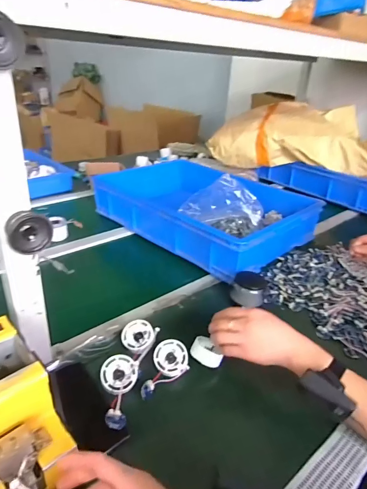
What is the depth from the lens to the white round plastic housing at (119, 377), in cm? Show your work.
Opposite edges: (118, 354), (118, 395)
Actual span parallel to the image plane ≈ 6.3 cm
Apparent span = 395 − 354 = 41 px
Focal length ≈ 340 px
Distance = focal length × actual span / apparent span = 340 × 6.3 / 41 = 52.2 cm
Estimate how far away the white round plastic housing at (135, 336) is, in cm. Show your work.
Opposite edges: (137, 319), (137, 353)
Actual span parallel to the image plane ≈ 6.0 cm
Apparent span = 353 − 319 = 34 px
Distance = focal length × actual span / apparent span = 340 × 6.0 / 34 = 60.0 cm
